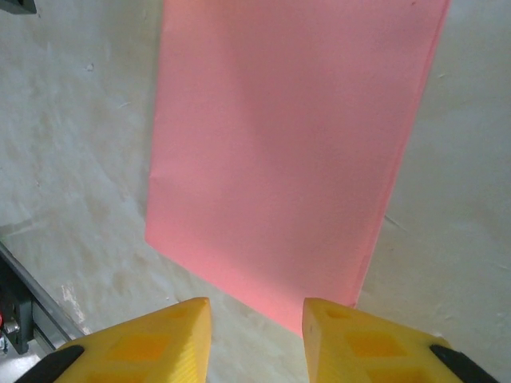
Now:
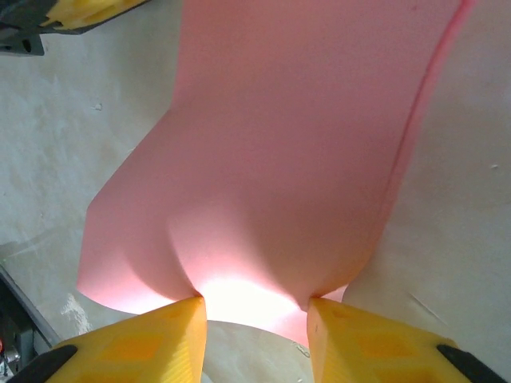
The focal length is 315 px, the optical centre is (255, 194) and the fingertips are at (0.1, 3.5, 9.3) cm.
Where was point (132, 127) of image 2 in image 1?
[122, 84]
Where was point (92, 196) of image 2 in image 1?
[87, 157]
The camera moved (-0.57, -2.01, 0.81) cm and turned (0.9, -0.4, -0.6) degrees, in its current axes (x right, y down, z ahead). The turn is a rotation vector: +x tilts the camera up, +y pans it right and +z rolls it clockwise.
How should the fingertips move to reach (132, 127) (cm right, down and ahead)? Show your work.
Same point in image 1: (122, 84)
Lens distortion: small
With the camera's turn undone = (122, 84) rotated by (-0.9, 0.4, 0.6) degrees = (126, 88)
Parallax in y = 88 - 127 = -39 px
Pixels from centre = 88 - 194 = -106 px
Depth = (focal length * move down - pixels from centre * move ahead) / parallax = (315 * (-2.01) - (-106) * 0.81) / (-39) = (-633.15 - (-85.86)) / (-39) = -547.29 / (-39) = 14.0 cm
Right of the camera = (x - centre x) * depth / focal length = (132 - 255) * 14.0 / 315 = -5.5 cm
Down from the camera = (y - centre y) * depth / focal length = (127 - 194) * 14.0 / 315 = -3.0 cm
From the fingertips = (right, down, depth) - fingertips = (-5.5, -3.0, 14.0) - (0.1, 3.5, 9.3) = (-5.6, -6.5, 4.7) cm
If I closed now, would that point be between the fingertips? no
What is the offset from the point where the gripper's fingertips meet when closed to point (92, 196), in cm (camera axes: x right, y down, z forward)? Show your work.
Same point in image 1: (87, 157)
Lens distortion: small
With the camera's turn undone = (87, 157) rotated by (-0.9, 0.4, 0.6) degrees = (90, 160)
Parallax in y = 160 - 196 = -36 px
Pixels from centre = 160 - 194 = -34 px
Depth = (focal length * move down - pixels from centre * move ahead) / parallax = (315 * (-2.01) - (-34) * 0.81) / (-36) = (-633.15 - (-27.54)) / (-36) = -605.61 / (-36) = 16.8 cm
Right of the camera = (x - centre x) * depth / focal length = (92 - 255) * 16.8 / 315 = -8.7 cm
Down from the camera = (y - centre y) * depth / focal length = (196 - 194) * 16.8 / 315 = 0.1 cm
From the fingertips = (right, down, depth) - fingertips = (-8.7, 0.1, 16.8) - (0.1, 3.5, 9.3) = (-8.8, -3.4, 7.5) cm
If I closed now, would that point be between the fingertips? no
